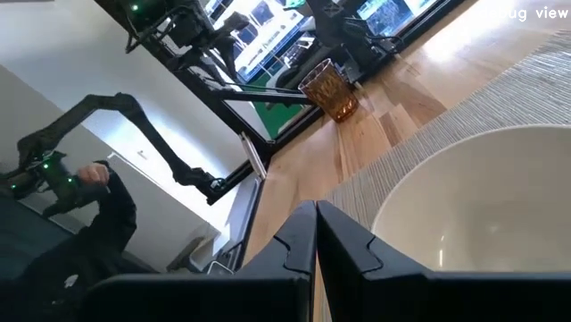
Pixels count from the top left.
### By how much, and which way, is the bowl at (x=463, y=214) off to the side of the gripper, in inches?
4.9 inches to the right

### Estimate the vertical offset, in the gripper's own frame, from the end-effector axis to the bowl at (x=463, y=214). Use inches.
2.5 inches down

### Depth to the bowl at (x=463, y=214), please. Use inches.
8.9 inches

